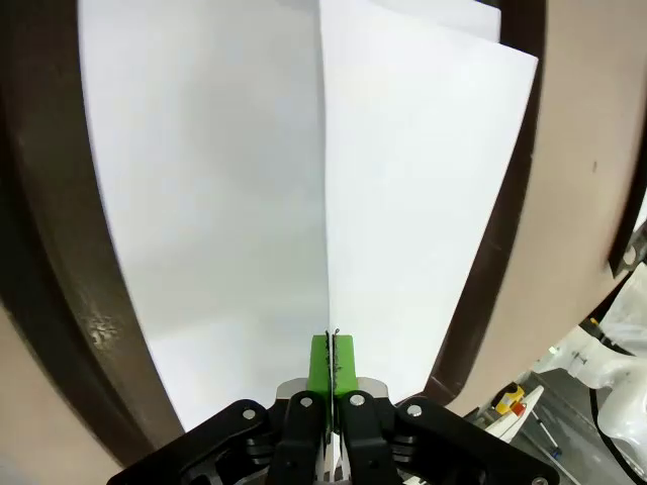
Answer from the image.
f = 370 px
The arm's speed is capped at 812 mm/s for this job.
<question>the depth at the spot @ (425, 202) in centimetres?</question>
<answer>Approx. 19 centimetres.</answer>
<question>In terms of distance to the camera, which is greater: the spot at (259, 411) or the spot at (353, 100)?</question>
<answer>The spot at (353, 100).</answer>
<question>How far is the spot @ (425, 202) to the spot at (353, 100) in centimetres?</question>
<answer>Approx. 7 centimetres.</answer>
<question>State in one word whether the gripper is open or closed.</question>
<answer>Closed</answer>
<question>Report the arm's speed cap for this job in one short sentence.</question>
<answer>The arm's speed is capped at 812 mm/s.</answer>
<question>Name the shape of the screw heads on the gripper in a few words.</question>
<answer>Small and round</answer>
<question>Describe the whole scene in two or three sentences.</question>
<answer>A gripper with green-tipped fingers points toward white, paper-like sheets with a fold or overlapping edge running down the middle. The sheets lie between dark brown bands, with beige surfaces beyond them on both sides. At the lower right there is a cluttered area with white objects, a black cable and a small yellow, black and red item.</answer>
